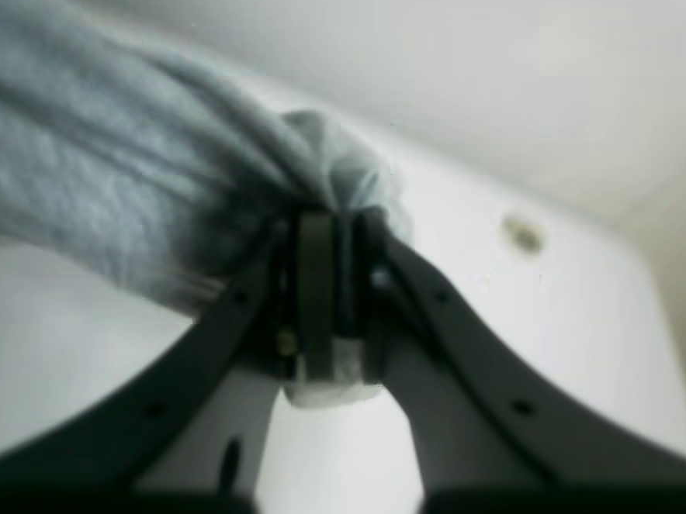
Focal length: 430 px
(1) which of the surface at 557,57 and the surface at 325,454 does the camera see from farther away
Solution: The more distant is the surface at 557,57.
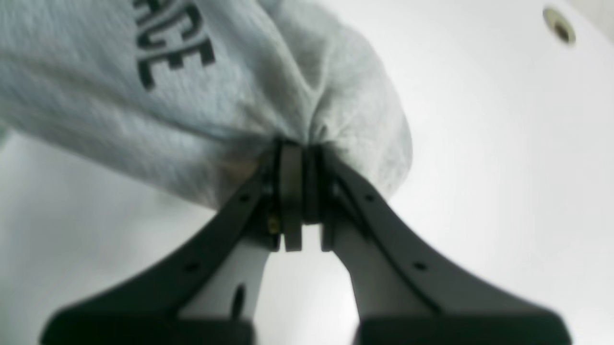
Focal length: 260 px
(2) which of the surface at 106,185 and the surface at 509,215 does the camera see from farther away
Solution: The more distant is the surface at 509,215.
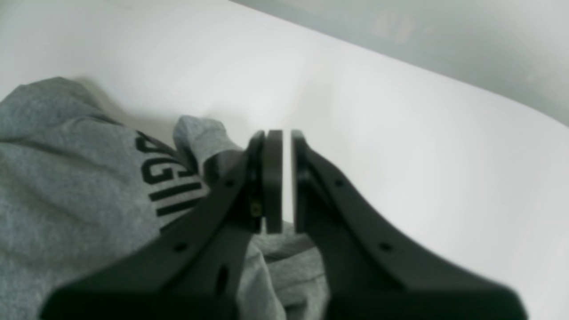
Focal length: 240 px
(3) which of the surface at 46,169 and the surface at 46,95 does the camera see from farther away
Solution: The more distant is the surface at 46,95.
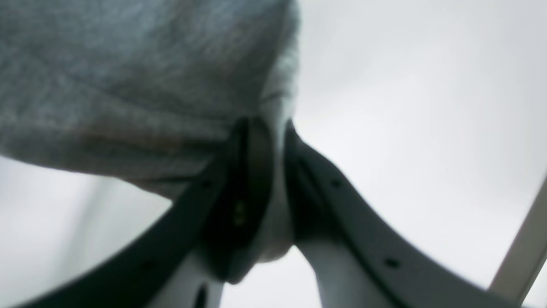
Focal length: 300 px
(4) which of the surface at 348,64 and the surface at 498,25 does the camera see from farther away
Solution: The more distant is the surface at 498,25.
